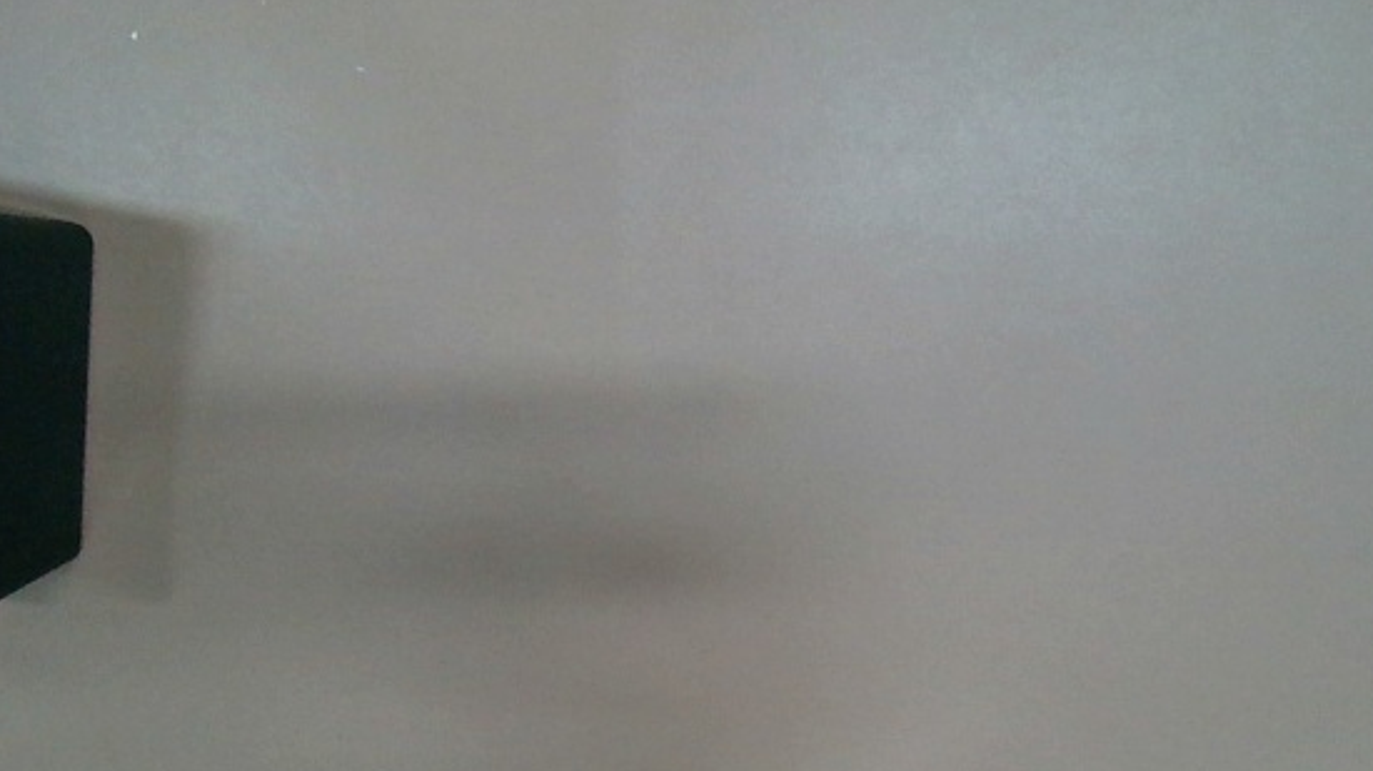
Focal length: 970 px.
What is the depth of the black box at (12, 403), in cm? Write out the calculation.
Actual size ≈ 22.1 cm
Opposite edges: (12, 215), (12, 592)
Size in pixels = 592 - 215 = 377 px
Distance = focal length · actual size / size in pixels = 970 · 22.1 / 377 = 56.9 cm
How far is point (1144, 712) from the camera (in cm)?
61.7
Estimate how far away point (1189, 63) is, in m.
0.535
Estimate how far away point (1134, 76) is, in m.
0.538
